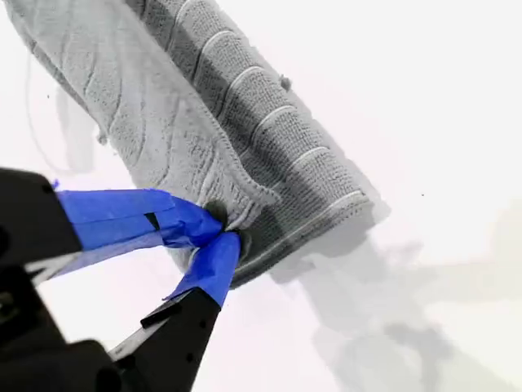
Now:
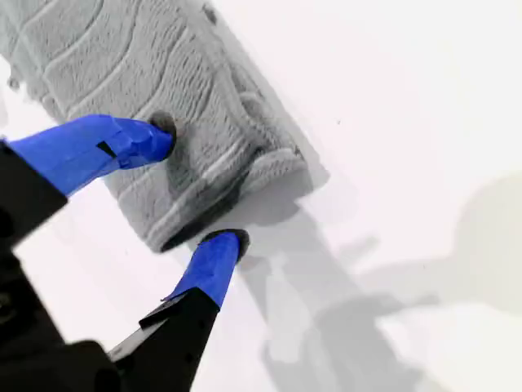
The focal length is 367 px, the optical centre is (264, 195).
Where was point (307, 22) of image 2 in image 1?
[397, 119]
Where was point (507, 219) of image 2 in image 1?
out of view
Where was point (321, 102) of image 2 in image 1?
[412, 184]
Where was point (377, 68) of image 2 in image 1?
[464, 158]
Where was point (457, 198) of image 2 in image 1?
out of view
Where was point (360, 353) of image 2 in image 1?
out of view
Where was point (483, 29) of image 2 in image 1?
out of view
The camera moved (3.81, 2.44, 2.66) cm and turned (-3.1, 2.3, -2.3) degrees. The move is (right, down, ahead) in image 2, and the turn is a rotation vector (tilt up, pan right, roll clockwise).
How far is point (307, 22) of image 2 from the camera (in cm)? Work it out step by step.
In image 1: (397, 119)
Lens distortion: small
Without the rotation = (397, 119) rotated by (3.1, -2.3, 2.3) degrees = (385, 104)
Parallax in y = 104 - 22 = 82 px
Pixels from centre = 104 - 195 = -91 px
Depth = (focal length * move down - pixels from centre * move ahead) / parallax = (367 * 2.44 - (-91) * 2.66) / 82 = (895.48 - (-242.06)) / 82 = 1137.54 / 82 = 13.9 cm
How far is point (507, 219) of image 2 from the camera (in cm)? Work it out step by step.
In image 1: out of view, so can't triangulate
Depth: about 12.4 cm
